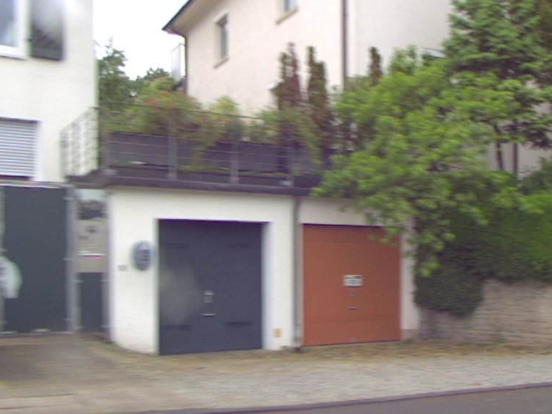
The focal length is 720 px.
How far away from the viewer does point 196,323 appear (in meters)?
12.2

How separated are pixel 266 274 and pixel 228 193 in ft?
5.08

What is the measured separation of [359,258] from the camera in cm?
1371

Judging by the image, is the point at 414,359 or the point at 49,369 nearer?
the point at 49,369

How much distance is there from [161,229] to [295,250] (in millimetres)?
2514

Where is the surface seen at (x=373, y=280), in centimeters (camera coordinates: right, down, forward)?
(189, 137, 1387)

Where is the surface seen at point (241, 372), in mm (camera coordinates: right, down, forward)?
(-396, 1846, 8182)

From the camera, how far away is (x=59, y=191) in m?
10.7

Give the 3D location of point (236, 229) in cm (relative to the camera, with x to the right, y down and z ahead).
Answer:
(-70, 39, 1272)

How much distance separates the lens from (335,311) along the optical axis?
1336cm

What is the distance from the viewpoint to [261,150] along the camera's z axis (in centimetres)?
1282

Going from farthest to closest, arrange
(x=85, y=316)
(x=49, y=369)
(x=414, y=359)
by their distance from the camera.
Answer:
(x=85, y=316) > (x=414, y=359) > (x=49, y=369)

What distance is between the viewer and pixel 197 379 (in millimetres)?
7603

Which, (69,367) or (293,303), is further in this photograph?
(293,303)

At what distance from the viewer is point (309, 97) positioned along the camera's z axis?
13.4 metres

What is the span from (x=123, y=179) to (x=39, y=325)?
99.1 inches

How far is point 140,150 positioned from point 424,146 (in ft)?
17.5

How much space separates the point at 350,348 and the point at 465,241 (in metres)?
3.21

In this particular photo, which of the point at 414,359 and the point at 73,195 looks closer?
the point at 414,359

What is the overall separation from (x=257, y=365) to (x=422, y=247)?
6090 mm

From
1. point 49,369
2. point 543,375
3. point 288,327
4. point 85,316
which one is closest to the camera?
point 49,369

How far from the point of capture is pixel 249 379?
769cm

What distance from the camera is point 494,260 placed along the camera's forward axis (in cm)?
1280
